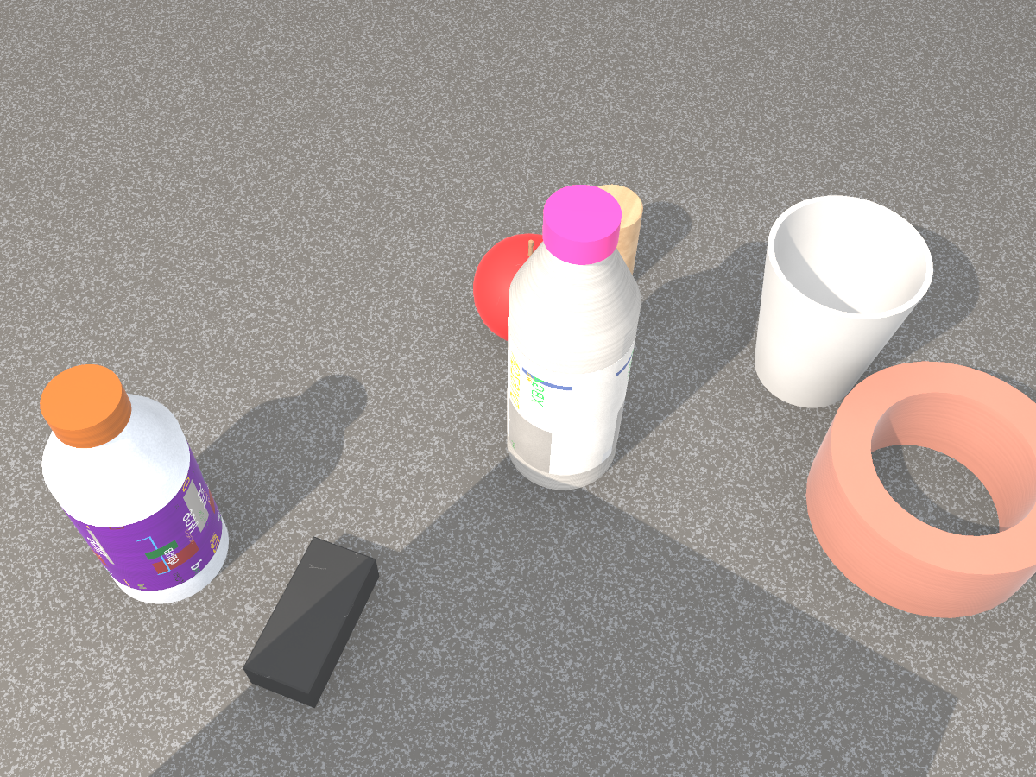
Input: Guess how far the cup at pixel x=840, y=275 is from the lens. Answer in a sentence.
Output: The depth is 55.5 centimeters.
Input: Camera-to-bottle at pixel x=131, y=486 range? Answer in a sentence.
Output: The bottle at pixel x=131, y=486 sits about 41.9 centimeters away.
Input: Less than 93 centimeters between the lens and the spot at x=170, y=776? Yes or no?
Output: yes
Input: Let me know the depth of the spot at x=171, y=527. Tell me briefly.
Output: 44.9 centimeters or so.
Input: What depth does the camera see the spot at x=762, y=207 at? Answer in a sentence.
Output: I'd estimate 64.3 centimeters.
Input: Kindly provide the distance between the spot at x=762, y=207 and the spot at x=129, y=574. Answer in a sentence.
Output: The distance is about 41.0 centimeters.
Input: How far are the bottle at pixel x=131, y=486 and the cup at pixel x=840, y=275 from each other? Answer in a sentence.
Output: My estimate is 36.1 centimeters.
Input: quick q: the spot at x=911, y=125 farther from cam than the spot at x=129, y=574? Yes or no?
Output: yes
